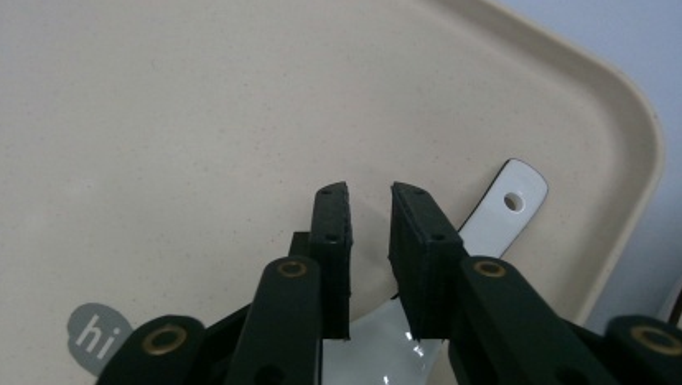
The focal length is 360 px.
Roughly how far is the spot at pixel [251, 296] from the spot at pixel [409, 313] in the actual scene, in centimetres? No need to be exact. approximately 6 cm
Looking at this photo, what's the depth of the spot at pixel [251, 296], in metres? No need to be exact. approximately 0.12 m
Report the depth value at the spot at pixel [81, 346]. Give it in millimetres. approximately 114 mm
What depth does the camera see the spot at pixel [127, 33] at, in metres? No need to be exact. approximately 0.15 m
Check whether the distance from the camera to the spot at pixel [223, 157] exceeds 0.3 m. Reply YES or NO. NO
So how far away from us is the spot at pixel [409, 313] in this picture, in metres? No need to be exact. approximately 0.08 m
